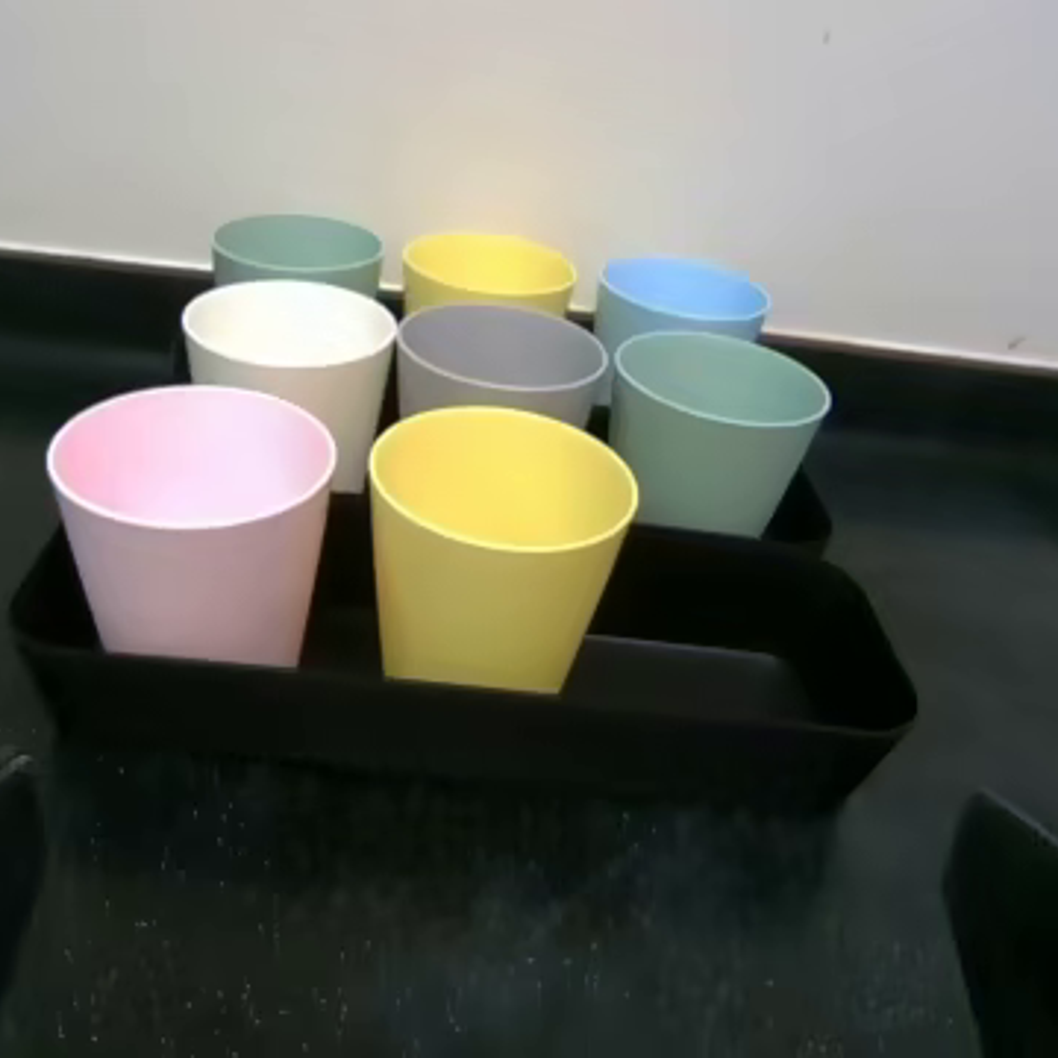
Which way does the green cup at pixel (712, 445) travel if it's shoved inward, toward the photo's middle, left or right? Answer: Left
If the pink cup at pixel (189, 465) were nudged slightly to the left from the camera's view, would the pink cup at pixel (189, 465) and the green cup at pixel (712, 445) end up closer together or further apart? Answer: Further apart
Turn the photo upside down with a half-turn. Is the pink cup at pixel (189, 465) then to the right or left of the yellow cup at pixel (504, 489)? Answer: Right
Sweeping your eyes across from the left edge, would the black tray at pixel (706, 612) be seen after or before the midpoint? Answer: After
